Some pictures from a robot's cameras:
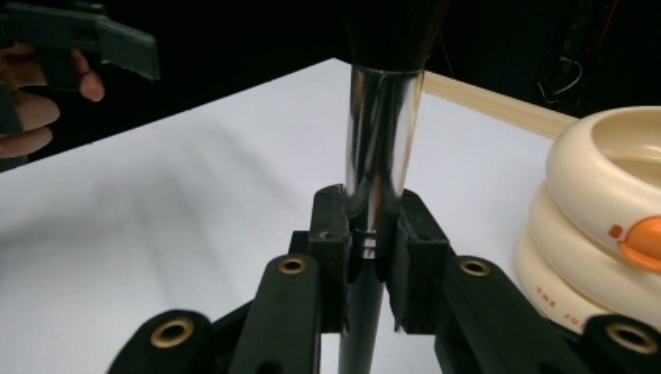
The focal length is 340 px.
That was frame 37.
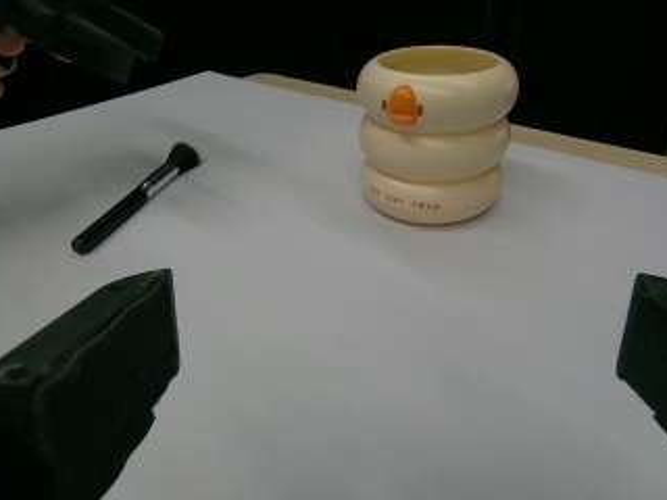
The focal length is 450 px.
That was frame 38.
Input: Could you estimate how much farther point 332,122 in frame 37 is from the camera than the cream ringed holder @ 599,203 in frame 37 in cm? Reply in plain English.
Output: Point 332,122 in frame 37 is farther by 26.0 cm.
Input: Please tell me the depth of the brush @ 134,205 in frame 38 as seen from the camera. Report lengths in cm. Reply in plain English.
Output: Approximately 35.0 cm.
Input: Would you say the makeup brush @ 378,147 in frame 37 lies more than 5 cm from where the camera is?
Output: yes
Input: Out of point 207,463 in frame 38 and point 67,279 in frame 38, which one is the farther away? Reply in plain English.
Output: That's point 67,279 in frame 38.
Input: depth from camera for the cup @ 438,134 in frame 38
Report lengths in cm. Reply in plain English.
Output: It's roughly 26.8 cm from the lens.
